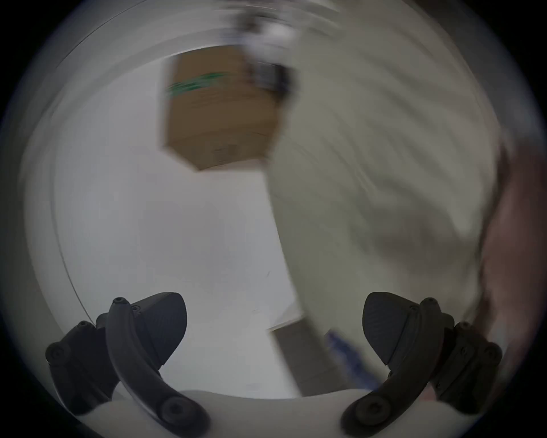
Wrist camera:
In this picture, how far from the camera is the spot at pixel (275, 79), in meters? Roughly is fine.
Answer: Close to 0.38 meters.
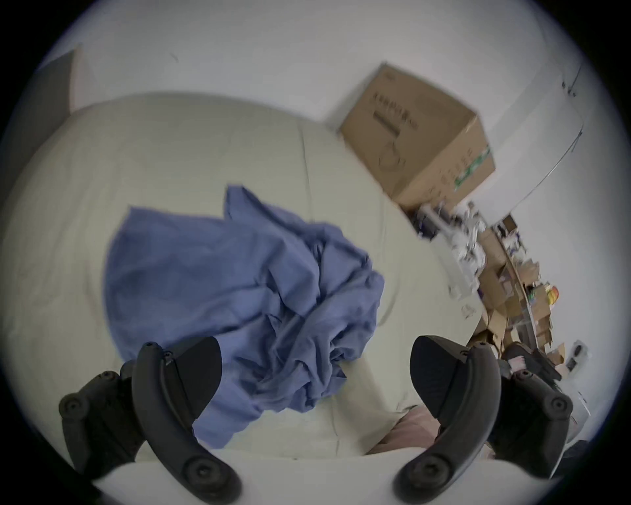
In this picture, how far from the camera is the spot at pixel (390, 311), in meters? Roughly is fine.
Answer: Close to 0.37 meters.
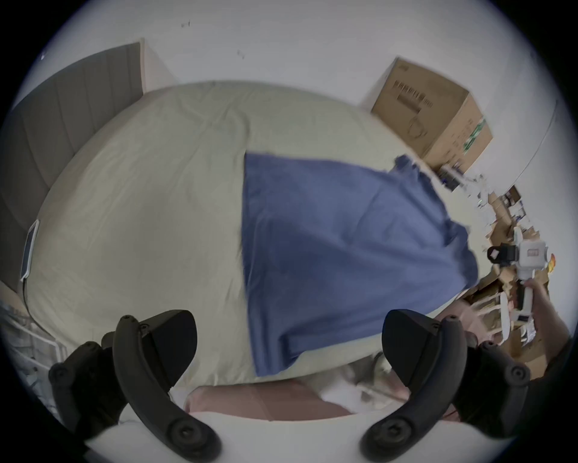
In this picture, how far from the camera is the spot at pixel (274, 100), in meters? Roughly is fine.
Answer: Close to 0.54 meters.
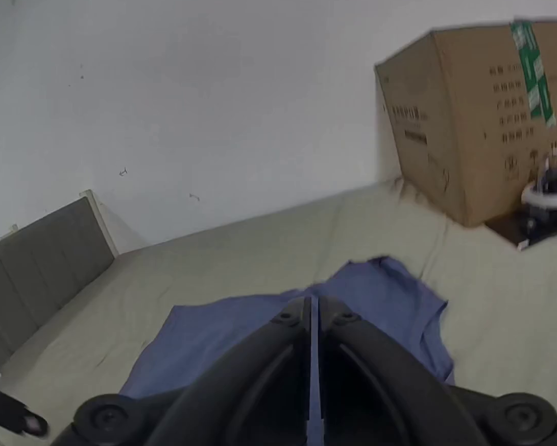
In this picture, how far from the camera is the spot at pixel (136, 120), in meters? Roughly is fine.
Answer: Close to 1.21 meters.
